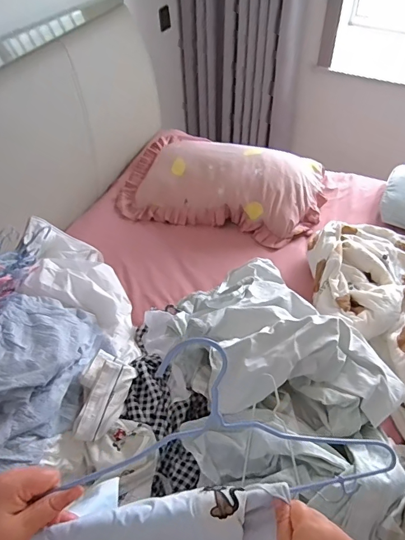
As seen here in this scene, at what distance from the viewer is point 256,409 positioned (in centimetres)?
80.1

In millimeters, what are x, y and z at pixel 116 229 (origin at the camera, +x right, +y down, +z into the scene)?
(-286, -129, 1477)

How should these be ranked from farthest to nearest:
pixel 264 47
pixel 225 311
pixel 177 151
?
pixel 264 47
pixel 177 151
pixel 225 311

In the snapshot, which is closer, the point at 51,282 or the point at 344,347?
the point at 344,347

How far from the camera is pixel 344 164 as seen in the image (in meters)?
2.334

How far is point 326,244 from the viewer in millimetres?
1250

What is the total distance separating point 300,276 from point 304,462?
660mm

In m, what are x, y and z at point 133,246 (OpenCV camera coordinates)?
(-0.225, -0.071, 1.437)

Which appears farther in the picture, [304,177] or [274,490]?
[304,177]

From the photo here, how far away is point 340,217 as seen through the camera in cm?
151.4

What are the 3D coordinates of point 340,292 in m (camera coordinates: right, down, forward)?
(0.386, 0.066, 1.109)

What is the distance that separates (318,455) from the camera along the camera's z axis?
0.735 meters

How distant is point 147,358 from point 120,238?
0.559 meters

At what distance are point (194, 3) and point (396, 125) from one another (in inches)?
46.41

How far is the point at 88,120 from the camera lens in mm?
1425

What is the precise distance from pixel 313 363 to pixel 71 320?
21.80 inches

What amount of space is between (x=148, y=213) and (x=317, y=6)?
1.434 metres

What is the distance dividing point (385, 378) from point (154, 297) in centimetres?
72.1

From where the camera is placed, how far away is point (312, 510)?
412 millimetres

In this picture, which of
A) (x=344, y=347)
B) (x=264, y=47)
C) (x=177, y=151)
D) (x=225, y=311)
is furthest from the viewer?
(x=264, y=47)

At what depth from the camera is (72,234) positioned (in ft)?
4.674

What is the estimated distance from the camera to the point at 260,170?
1.465m

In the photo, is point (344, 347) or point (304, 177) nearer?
point (344, 347)
